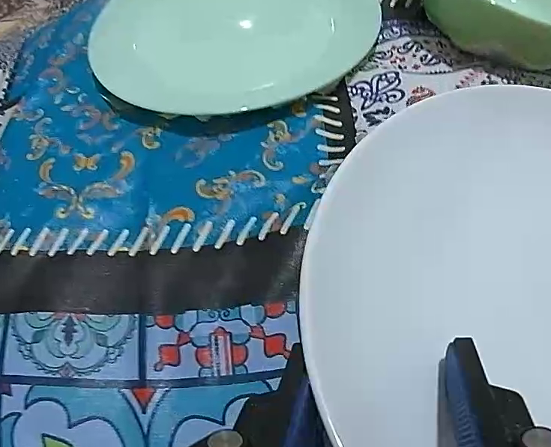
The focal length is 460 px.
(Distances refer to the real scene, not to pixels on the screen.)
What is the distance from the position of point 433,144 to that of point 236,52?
15.8 centimetres

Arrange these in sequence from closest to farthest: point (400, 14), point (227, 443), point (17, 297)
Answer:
point (227, 443), point (17, 297), point (400, 14)

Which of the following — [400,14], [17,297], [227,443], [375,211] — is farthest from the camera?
[400,14]

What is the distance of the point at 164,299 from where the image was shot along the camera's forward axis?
0.186 metres

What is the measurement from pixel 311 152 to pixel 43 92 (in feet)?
0.568

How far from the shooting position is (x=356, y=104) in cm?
22.9

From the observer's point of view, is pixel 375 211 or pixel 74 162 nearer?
pixel 375 211

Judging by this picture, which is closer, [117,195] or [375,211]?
[375,211]

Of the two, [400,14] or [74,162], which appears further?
[400,14]

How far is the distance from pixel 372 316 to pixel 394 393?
2.2 cm

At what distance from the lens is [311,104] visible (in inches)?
9.23

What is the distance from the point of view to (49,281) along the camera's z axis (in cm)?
18.8

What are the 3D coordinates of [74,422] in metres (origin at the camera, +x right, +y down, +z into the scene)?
(-0.083, 0.075, 0.158)

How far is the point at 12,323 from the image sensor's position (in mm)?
176

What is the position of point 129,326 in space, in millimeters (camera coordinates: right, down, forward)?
(-62, 41, 180)

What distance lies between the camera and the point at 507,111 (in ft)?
0.516

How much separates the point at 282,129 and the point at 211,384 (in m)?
0.125

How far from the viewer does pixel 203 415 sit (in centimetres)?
16.1

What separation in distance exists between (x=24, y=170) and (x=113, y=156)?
52 mm

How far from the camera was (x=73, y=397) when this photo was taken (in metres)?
0.163

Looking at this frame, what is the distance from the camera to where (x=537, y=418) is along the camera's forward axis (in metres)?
0.107

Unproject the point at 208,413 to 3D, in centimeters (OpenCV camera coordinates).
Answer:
(-2.8, 7.0, 16.2)

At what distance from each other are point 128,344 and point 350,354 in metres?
0.105
